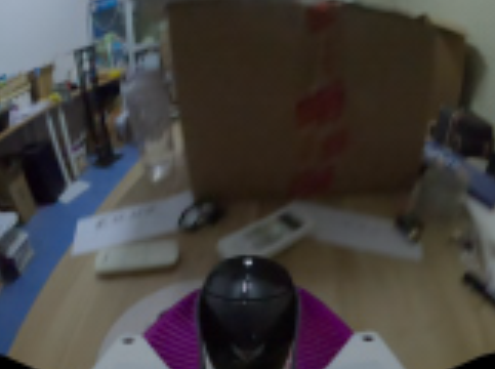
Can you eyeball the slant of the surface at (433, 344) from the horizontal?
around 0°
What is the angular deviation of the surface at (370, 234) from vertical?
around 89°
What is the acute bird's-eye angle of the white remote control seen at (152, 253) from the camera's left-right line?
around 12°
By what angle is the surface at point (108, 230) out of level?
around 0°
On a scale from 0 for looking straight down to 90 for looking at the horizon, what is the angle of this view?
around 58°
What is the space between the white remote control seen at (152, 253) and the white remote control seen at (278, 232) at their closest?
around 56 mm
